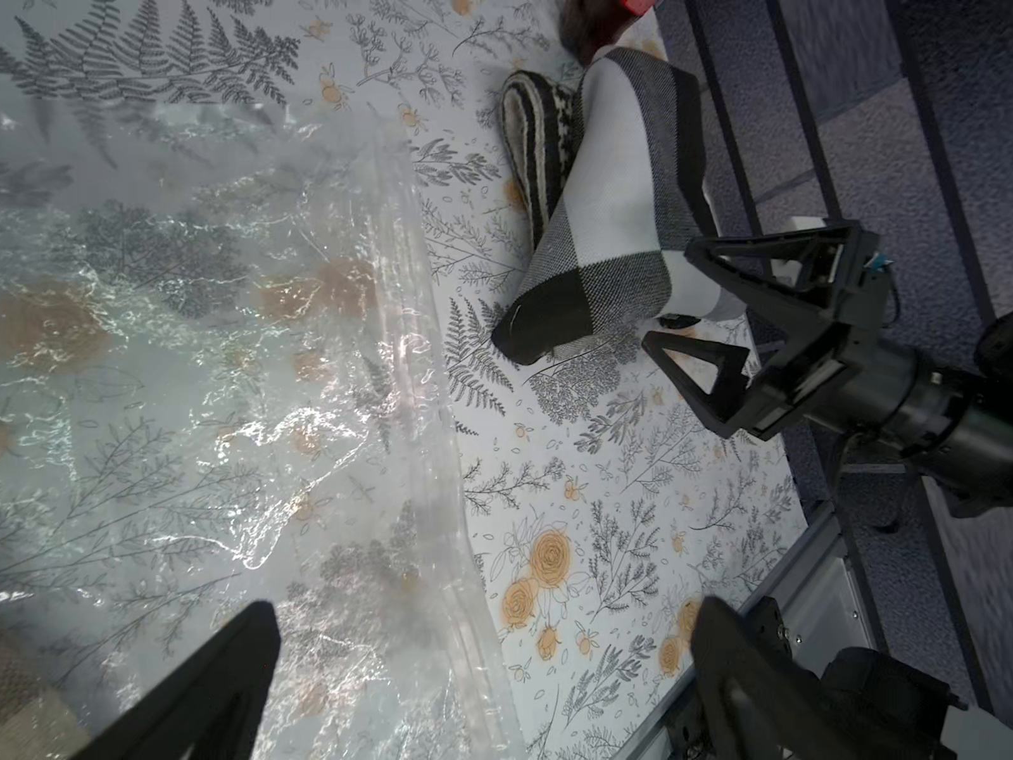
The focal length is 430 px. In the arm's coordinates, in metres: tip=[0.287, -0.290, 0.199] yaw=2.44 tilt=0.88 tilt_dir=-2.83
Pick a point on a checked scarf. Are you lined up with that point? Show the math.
Checked scarf: at (607, 217)
Where the gripper would land if lowered vertically: (310, 540)
Error right in the image ≈ 0.170 m
Error up in the image ≈ 0.204 m
Image right, in the arm's axes = (cos(yaw), sin(yaw)) = (cos(2.44), sin(2.44)) = (-0.764, 0.645)
Image up, in the arm's axes = (-sin(yaw), cos(yaw)) = (-0.645, -0.764)
Move = error right · image right + error up · image up = 0.170 · (-0.764, 0.645) + 0.204 · (-0.645, -0.764) = (-0.261, -0.046) m
Goal = tip + move = (0.287, -0.290) + (-0.261, -0.046) = (0.026, -0.336) m
Distance to move = √((-0.261)² + (-0.046)²) = 0.265 m
Lined up (within 0.02 m)? 0.265 ≥ 0.02, so no
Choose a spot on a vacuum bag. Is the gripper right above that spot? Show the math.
Vacuum bag: at (161, 368)
Where the gripper would land if lowered vertically: (310, 540)
Error right in the image ≈ -0.080 m
Error up in the image ≈ 0.084 m
Image right, in the arm's axes = (cos(yaw), sin(yaw)) = (cos(2.44), sin(2.44)) = (-0.764, 0.645)
Image up, in the arm's axes = (-sin(yaw), cos(yaw)) = (-0.645, -0.764)
Move = error right · image right + error up · image up = -0.080 · (-0.764, 0.645) + 0.084 · (-0.645, -0.764) = (0.007, -0.116) m
Goal = tip + move = (0.287, -0.290) + (0.007, -0.116) = (0.294, -0.406) m
Distance to move = √(0.007² + (-0.116)²) = 0.116 m
Lined up (within 0.02 m)? 0.116 ≥ 0.02, so no
